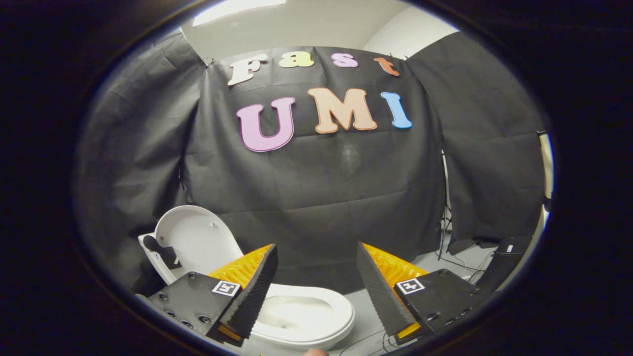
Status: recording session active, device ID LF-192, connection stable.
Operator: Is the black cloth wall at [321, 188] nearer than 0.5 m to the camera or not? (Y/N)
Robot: N.
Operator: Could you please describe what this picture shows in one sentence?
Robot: A wide-angle view shows a two-fingered gripper in front of a white toilet with its lid raised, with colourful letters spelling "Fast UMI" on black cloth behind it.
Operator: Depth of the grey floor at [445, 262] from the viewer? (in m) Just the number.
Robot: 0.734
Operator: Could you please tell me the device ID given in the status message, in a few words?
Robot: The device ID is LF-192.
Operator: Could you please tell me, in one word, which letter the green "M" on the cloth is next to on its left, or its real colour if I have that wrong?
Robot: Orange
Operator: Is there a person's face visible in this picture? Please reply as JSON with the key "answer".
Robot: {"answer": "no"}
